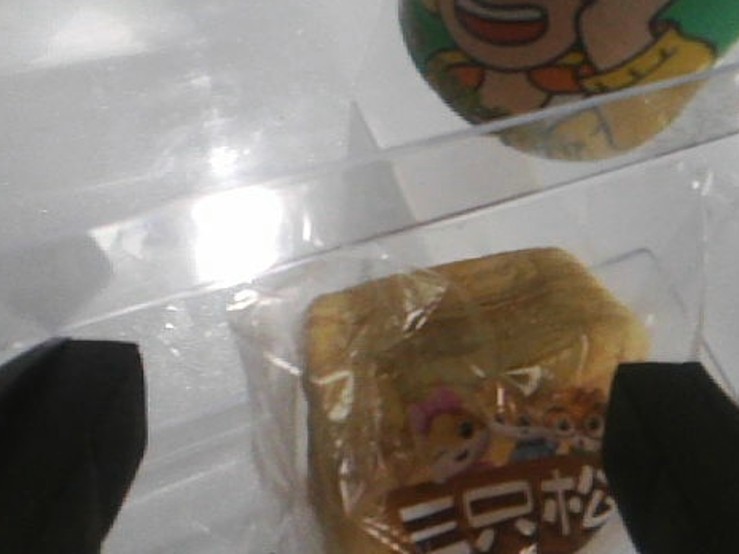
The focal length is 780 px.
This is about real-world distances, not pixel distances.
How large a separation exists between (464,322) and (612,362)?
30 mm

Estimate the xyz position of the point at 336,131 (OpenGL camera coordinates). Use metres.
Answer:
(-0.016, 0.073, -0.386)

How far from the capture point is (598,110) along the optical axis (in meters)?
0.137

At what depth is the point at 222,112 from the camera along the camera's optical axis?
0.375 metres

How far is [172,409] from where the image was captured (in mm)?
312

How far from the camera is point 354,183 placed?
0.151 m

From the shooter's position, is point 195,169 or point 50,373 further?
point 195,169

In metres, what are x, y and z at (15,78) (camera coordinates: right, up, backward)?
(-0.161, 0.091, -0.358)

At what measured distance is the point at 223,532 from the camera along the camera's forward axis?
0.976 ft

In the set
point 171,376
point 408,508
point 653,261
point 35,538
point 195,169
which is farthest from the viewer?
point 653,261

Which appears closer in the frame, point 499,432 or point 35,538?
point 35,538

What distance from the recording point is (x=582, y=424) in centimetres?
14.9

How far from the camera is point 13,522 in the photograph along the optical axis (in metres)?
0.074

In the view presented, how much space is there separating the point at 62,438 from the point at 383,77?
1.134 feet

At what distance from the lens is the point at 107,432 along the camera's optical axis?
0.094m

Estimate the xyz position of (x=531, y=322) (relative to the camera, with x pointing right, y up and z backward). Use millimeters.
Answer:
(34, -9, -163)

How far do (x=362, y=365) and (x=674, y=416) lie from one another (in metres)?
0.071

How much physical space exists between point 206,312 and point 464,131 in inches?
8.25

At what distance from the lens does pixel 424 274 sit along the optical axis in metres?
0.178

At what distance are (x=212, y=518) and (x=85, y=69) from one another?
214 mm

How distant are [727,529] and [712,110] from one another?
0.102 meters

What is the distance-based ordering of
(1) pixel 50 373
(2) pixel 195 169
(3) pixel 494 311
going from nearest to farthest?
(1) pixel 50 373
(3) pixel 494 311
(2) pixel 195 169
